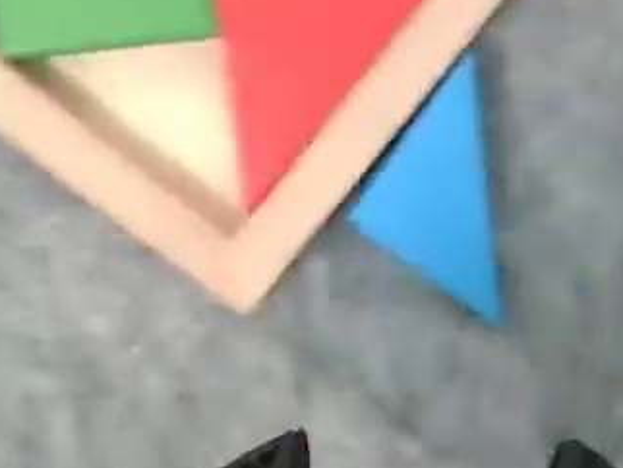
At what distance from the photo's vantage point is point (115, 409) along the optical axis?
17.0 cm

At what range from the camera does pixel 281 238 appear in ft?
0.508

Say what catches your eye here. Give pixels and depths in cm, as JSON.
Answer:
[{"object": "light blue triangle", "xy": [434, 194], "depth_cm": 15.4}]

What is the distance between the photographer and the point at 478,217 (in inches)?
6.08

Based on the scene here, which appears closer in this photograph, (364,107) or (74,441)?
(364,107)

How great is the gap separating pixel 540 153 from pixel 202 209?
0.207 feet

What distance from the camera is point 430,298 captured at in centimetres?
16.6

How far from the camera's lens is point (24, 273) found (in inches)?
6.59

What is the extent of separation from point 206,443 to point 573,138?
0.300 feet

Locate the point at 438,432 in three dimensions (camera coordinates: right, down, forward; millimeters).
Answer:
(25, 39, 169)

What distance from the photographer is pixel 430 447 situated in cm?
16.9

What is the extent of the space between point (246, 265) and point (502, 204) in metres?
0.049

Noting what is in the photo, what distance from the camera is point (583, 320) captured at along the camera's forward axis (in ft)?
0.543

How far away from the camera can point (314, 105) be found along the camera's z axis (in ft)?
0.495

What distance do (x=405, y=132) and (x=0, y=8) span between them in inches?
2.73

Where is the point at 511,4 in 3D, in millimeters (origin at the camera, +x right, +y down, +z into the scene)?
(36, -41, 159)

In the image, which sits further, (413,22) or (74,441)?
(74,441)
